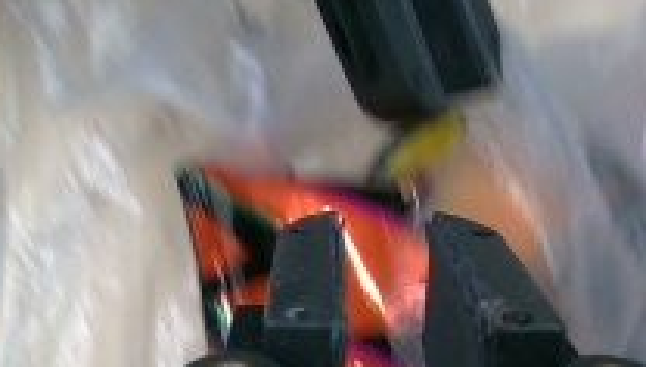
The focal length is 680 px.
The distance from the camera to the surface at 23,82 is 27.2cm.
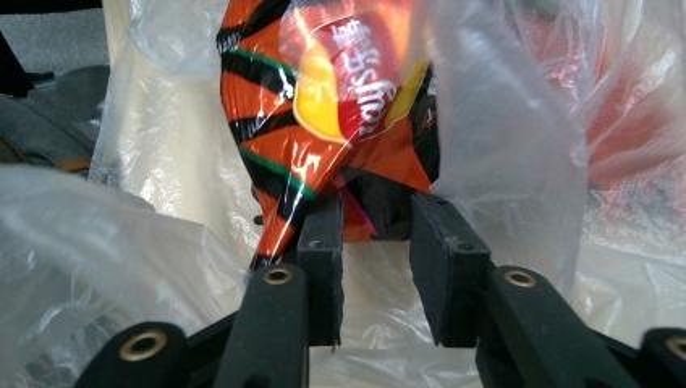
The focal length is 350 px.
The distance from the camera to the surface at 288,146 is 9.5cm.
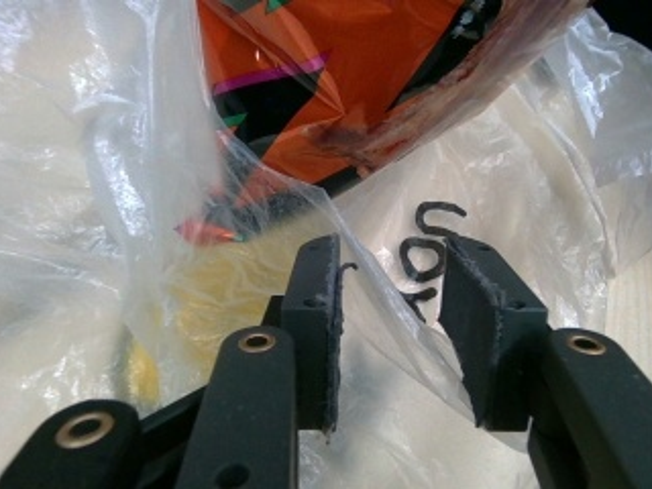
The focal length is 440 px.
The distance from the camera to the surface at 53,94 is 25.0cm.
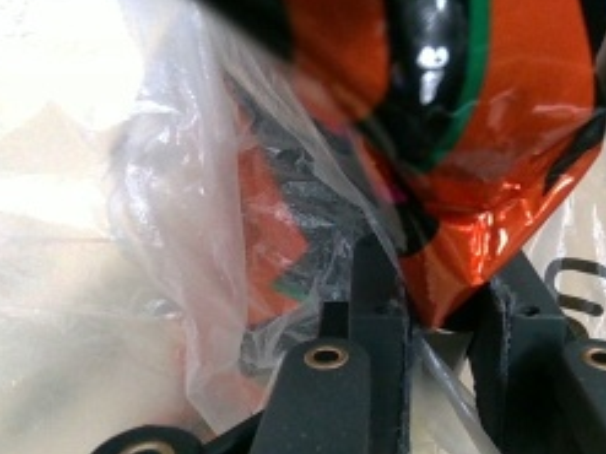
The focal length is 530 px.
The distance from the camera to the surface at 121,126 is 21.9cm.
